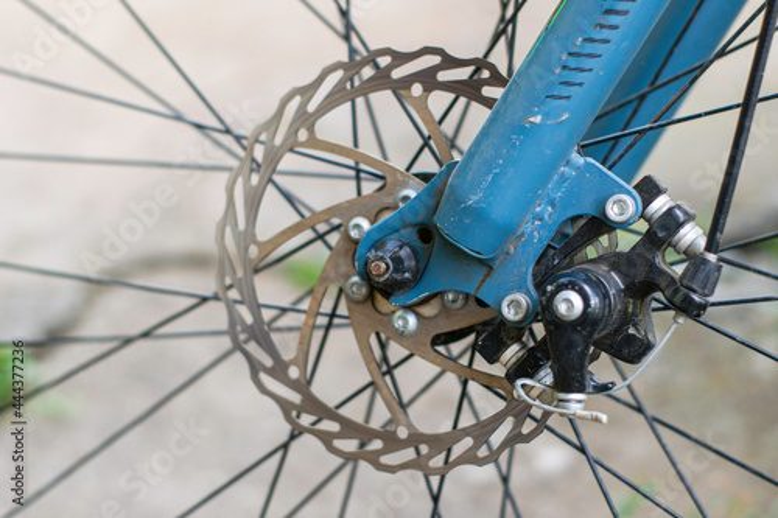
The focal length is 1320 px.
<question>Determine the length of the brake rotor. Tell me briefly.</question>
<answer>It comes to about 157 mm.</answer>
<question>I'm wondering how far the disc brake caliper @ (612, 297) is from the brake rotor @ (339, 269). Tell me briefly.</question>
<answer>Best guess: 113 mm.</answer>
